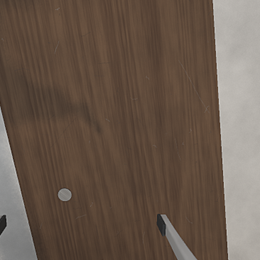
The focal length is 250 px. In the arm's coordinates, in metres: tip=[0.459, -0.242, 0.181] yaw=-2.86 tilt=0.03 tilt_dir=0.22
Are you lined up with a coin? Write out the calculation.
Coin: pixel (65, 194)
Spot straight below the gripper: (91, 159)
Gap right in the image ~ -0.039 m
Gap up in the image ~ -0.051 m
Image right, in the arm's axes = (cos(yaw), sin(yaw)) = (cos(-2.86), sin(-2.86)) = (-0.961, -0.278)
Image up, in the arm's axes = (-sin(yaw), cos(yaw)) = (0.278, -0.961)
Move = gap right * image right + gap up * image up = -0.039 * (-0.961, -0.278) + (-0.051) * (0.278, -0.961) = (0.023, 0.060) m
Target = tip + move = (0.459, -0.242) + (0.023, 0.060) = (0.482, -0.182) m
Length of the move = sqrt(0.023**2 + 0.060**2) = 0.064 m
Lined up (within 0.02 m)? 0.064 >= 0.02, so no
